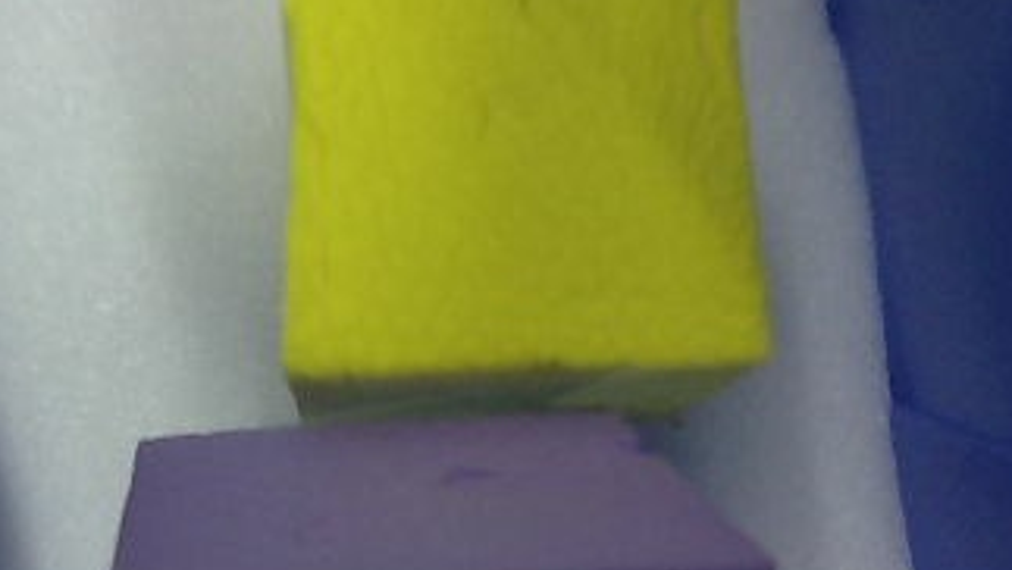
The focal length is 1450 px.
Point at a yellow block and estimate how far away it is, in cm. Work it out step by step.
Pixel: (521, 211)
Edges: (297, 164), (748, 145)
Size in pixels = sqrt((748 - 297)^2 + (164 - 145)^2) = 451 px
Real size: about 5.8 cm
Distance = focal length * real size / size in pixels = 1450 * 5.8 / 451 = 18.6 cm
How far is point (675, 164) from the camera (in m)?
0.18
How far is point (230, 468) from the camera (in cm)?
14.8
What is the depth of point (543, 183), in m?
0.19
